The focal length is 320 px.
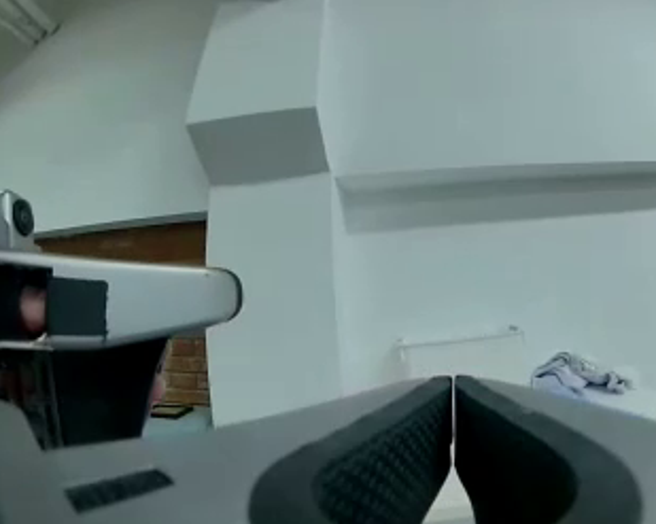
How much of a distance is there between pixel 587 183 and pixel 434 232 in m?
0.641

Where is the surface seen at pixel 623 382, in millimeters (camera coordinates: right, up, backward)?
(742, -363, -592)

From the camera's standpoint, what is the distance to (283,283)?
0.955 meters

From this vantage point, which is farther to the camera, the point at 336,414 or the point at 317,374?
the point at 317,374

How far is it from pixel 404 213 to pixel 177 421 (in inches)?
39.63

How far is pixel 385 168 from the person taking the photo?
0.948m

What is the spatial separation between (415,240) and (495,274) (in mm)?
301

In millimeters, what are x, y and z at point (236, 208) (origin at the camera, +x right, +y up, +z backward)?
(-284, 158, -1031)

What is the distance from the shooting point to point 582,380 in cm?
68.7

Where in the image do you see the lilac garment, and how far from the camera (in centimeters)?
[578,378], 69.7 centimeters

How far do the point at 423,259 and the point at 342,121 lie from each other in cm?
53.1

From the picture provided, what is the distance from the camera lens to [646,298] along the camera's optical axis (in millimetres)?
790

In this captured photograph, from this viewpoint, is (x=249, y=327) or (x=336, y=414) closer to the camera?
(x=336, y=414)

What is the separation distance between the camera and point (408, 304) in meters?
1.035

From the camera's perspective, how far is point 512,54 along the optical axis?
891 mm

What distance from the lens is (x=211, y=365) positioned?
990 millimetres

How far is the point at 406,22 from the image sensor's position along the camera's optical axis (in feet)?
3.335
